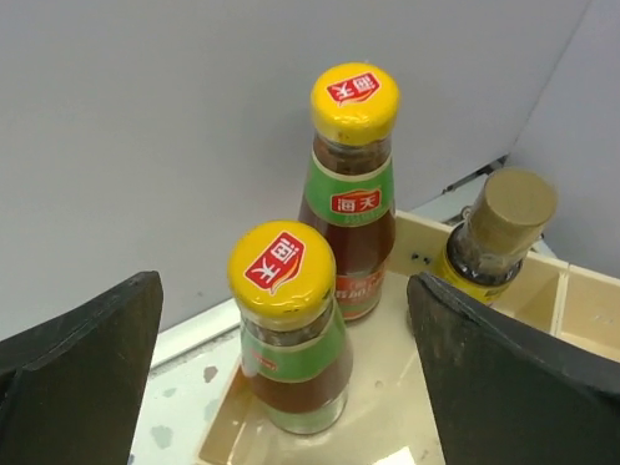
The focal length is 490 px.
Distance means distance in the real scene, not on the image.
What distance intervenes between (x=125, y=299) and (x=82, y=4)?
0.297ft

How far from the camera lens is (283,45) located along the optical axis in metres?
0.195

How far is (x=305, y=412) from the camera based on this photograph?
0.737 feet

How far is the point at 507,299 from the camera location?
326 mm

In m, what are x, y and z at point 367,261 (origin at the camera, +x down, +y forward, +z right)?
(0.015, 0.255, 0.029)

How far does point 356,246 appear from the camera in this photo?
0.790 ft

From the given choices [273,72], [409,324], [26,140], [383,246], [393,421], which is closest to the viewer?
[26,140]

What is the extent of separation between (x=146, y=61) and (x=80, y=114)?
0.101 ft

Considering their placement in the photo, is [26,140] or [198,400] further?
[198,400]

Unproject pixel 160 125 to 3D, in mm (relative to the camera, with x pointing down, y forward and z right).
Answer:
(-43, 195, -60)

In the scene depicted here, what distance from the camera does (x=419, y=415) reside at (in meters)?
0.307

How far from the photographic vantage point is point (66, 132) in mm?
174

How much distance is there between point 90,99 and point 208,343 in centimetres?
21.5

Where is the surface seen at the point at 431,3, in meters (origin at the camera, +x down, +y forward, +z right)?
(-0.104, 0.222, 0.055)

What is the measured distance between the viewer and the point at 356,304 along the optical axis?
11.80 inches

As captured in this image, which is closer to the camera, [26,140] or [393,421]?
[26,140]

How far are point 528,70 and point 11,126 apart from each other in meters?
0.297

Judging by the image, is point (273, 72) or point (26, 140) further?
point (273, 72)

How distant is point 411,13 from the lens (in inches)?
8.66

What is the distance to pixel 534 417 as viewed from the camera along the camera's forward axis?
0.078 metres

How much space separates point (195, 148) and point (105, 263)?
83 millimetres

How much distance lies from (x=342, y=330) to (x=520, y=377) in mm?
115

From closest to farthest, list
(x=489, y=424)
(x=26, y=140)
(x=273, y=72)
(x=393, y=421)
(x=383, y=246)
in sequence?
(x=489, y=424) → (x=26, y=140) → (x=273, y=72) → (x=383, y=246) → (x=393, y=421)
